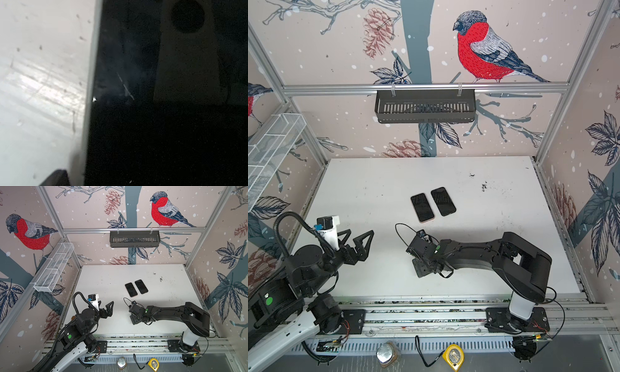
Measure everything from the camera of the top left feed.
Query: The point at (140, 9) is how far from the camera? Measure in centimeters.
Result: Around 8.2 centimeters.
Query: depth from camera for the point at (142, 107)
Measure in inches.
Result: Around 3.5 inches.
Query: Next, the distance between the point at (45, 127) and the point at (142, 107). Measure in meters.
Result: Around 0.042 meters.
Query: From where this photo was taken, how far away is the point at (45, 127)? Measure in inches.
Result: Around 4.3 inches.
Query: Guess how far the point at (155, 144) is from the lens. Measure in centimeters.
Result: Around 9.2 centimeters.
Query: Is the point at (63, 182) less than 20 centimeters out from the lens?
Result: Yep.
